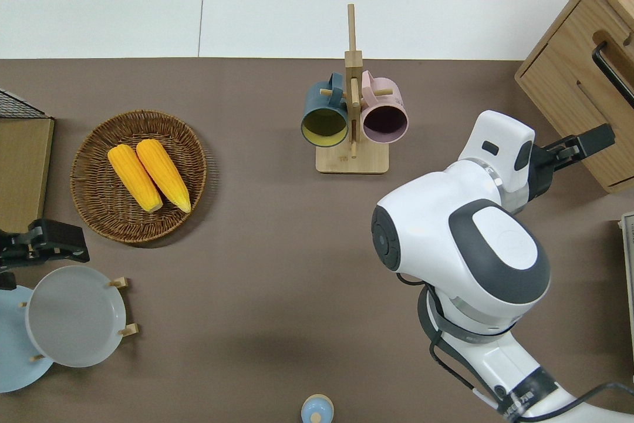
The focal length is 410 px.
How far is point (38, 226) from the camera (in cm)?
42.9
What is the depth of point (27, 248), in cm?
43.3
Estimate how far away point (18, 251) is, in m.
0.427
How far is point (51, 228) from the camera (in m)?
0.439
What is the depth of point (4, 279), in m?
0.498
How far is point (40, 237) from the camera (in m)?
0.425
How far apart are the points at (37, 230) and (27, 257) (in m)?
0.042
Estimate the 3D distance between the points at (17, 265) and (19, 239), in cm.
3.3
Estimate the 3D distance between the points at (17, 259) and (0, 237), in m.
0.040
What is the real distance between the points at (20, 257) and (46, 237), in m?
0.043
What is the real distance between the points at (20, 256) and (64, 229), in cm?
4.8
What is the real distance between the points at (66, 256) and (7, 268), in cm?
5.5
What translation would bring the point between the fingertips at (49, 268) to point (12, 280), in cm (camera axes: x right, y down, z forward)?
-3.9, 1.4, -0.9
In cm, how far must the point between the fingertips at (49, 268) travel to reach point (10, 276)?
4.3
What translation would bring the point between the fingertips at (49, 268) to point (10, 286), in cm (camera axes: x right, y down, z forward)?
-3.6, 2.1, -1.5
